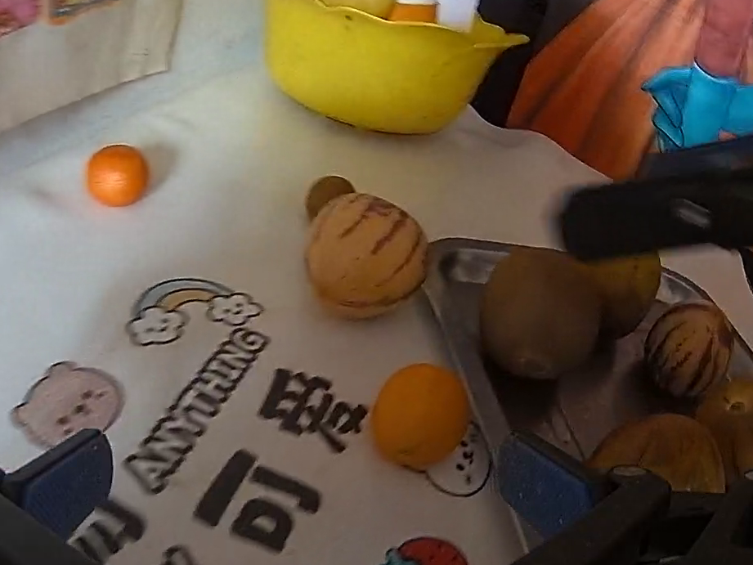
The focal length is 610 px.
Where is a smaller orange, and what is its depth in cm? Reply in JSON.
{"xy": [419, 413], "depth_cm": 19.0}
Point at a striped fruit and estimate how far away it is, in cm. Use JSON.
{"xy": [365, 257], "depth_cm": 23.6}
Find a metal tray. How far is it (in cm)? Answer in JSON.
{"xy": [569, 413], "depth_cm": 24.0}
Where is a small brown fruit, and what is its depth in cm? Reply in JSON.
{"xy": [674, 446], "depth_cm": 16.1}
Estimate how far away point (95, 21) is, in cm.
29.9
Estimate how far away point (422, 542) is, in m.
0.18
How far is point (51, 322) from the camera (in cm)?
21.8
